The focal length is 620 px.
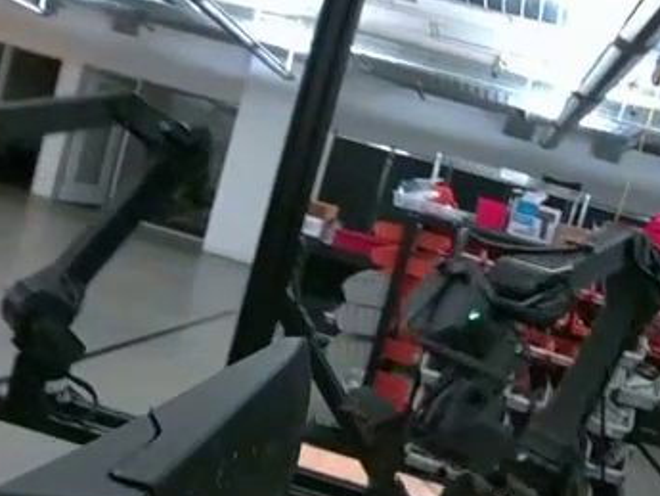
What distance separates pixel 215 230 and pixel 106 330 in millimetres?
1951

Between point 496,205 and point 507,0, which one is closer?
point 496,205

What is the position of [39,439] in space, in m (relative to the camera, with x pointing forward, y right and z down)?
(2.488, -1.069, 0.716)

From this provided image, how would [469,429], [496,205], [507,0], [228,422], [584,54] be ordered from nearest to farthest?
[228,422], [469,429], [496,205], [507,0], [584,54]

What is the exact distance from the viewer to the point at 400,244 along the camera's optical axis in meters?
2.680

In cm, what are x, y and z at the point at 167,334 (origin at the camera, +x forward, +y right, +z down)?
(408.6, -99.7, 54.2)

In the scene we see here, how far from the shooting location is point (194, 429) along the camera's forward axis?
0.240 ft

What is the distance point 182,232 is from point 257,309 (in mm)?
5411

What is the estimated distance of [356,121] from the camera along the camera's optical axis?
509.4cm

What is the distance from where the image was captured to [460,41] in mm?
4647

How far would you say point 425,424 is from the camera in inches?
20.61

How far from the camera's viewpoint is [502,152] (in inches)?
192.13

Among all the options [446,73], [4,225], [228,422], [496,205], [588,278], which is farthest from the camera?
[4,225]

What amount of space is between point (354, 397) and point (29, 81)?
5.627m

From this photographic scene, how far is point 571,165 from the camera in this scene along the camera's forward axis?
187.23 inches

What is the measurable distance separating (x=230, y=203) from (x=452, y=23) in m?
2.423

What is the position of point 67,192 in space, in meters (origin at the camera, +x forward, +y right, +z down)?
(5.940, -2.297, -0.493)

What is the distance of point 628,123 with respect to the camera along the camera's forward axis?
4.537 metres

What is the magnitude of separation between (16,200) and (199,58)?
83.58 inches

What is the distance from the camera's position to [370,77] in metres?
5.097

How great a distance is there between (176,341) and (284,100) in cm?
245.8

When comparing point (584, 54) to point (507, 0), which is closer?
point (507, 0)

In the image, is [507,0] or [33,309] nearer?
[33,309]
